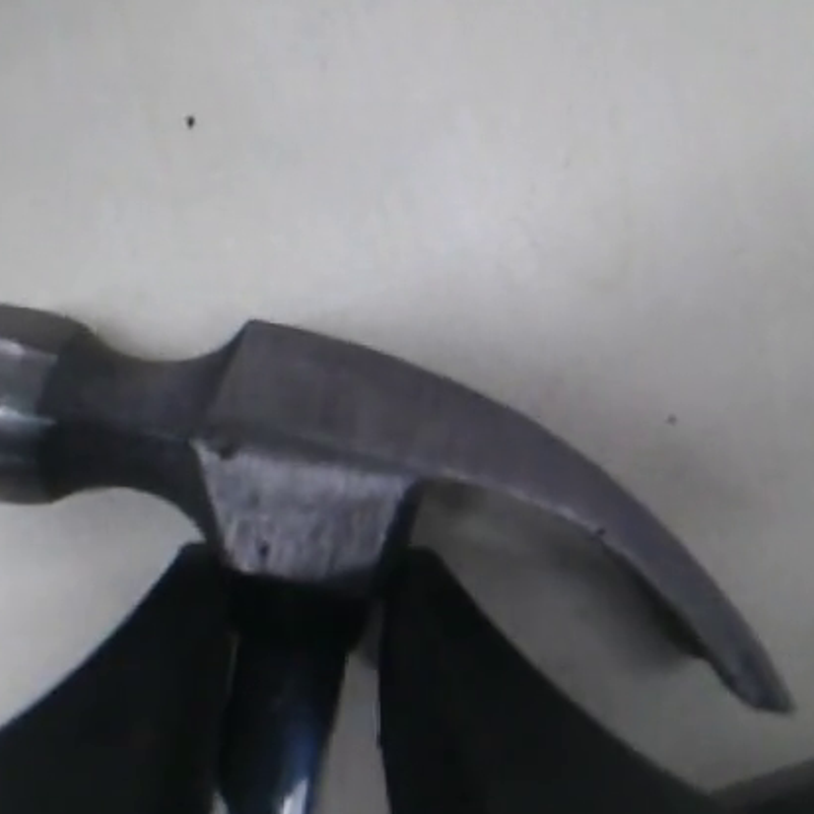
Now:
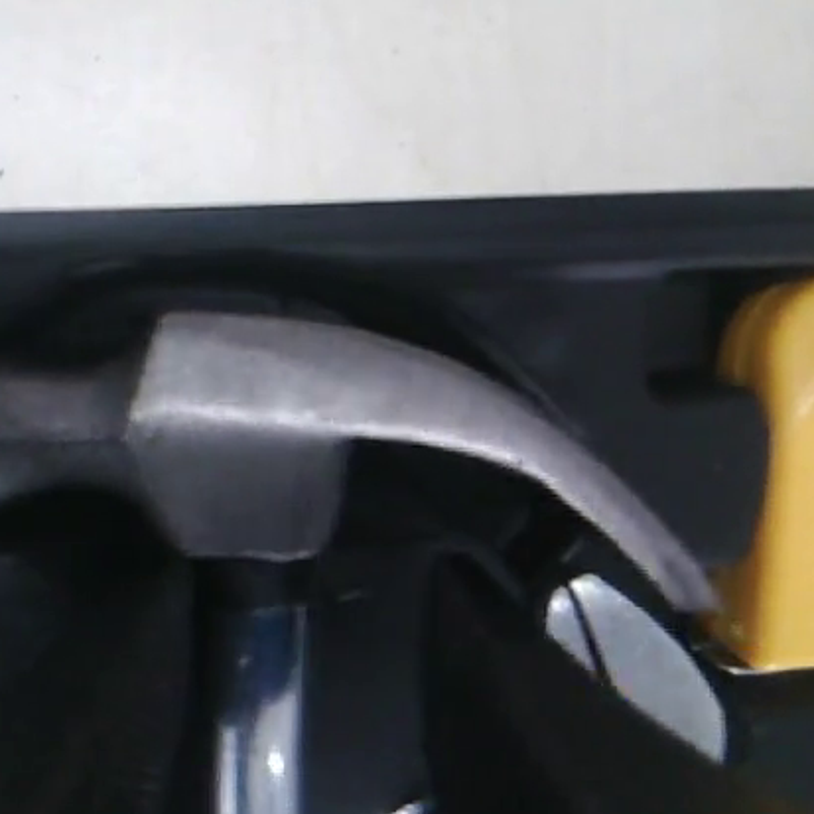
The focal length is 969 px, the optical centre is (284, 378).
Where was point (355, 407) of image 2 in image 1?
moved
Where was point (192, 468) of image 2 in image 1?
moved
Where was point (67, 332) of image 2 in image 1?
moved
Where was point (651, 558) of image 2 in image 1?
moved
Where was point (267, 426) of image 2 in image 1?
moved
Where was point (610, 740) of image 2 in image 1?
on the gripper
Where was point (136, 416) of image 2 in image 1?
moved
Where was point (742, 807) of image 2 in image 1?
on the gripper
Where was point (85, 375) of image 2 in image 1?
moved
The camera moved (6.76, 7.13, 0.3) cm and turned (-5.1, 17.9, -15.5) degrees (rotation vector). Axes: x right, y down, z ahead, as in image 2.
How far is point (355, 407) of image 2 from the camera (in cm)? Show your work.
Match in image 1: it moved, so can't triangulate
Depth ≈ 10.2 cm
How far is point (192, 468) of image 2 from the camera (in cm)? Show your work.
Match in image 1: it moved, so can't triangulate
Depth ≈ 10.0 cm
